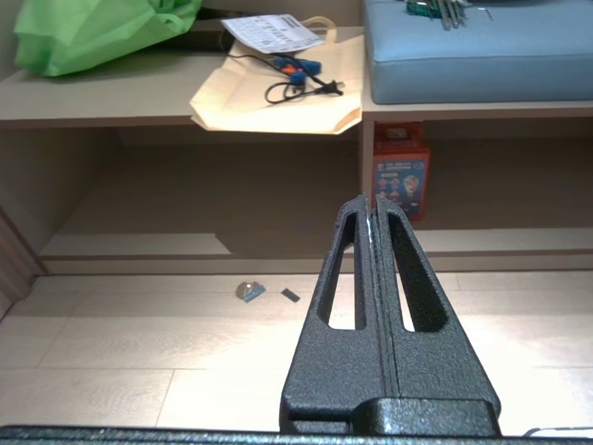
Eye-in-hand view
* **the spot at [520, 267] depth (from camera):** 90.4 centimetres
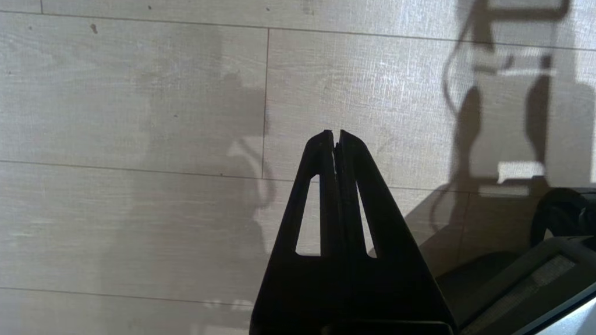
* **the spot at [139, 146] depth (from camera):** 51.0 centimetres
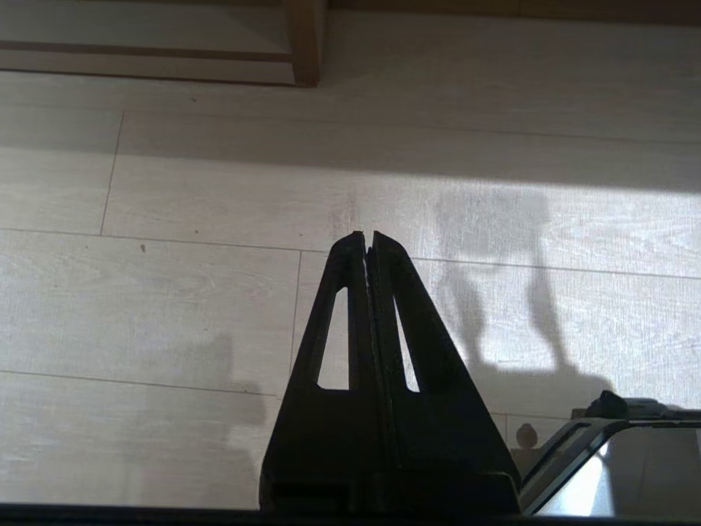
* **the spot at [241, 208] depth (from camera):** 66.6 centimetres
